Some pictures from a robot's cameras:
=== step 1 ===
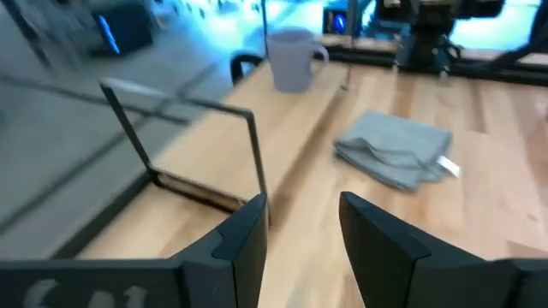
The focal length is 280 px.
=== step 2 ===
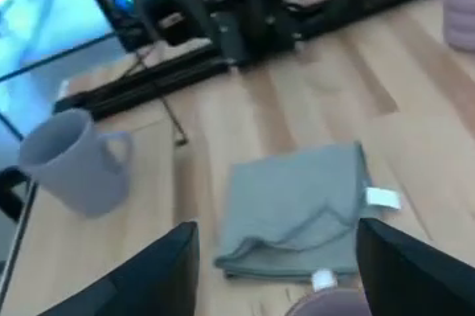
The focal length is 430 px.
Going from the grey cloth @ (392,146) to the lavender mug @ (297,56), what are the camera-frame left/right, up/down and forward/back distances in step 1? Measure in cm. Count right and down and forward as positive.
-15.2, -16.1, +3.6
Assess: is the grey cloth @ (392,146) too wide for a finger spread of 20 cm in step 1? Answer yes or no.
No
